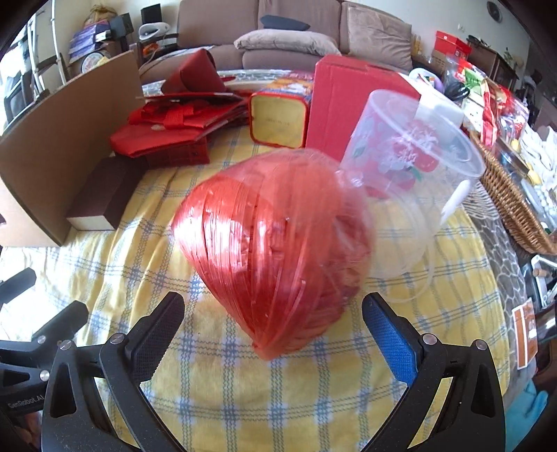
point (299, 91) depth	8.0 in
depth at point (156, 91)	16.6 in
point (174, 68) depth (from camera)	30.9 in
